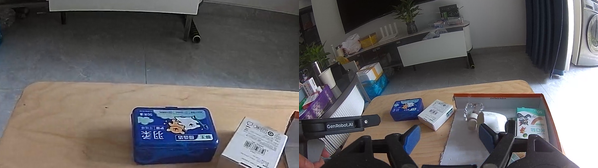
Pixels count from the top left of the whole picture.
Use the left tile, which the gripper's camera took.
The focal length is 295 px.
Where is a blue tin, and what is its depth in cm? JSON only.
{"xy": [174, 135], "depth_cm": 29.4}
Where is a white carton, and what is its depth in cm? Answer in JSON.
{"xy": [252, 152], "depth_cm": 29.9}
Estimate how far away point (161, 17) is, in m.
1.45
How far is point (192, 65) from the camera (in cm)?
116.2
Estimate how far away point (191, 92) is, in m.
0.40
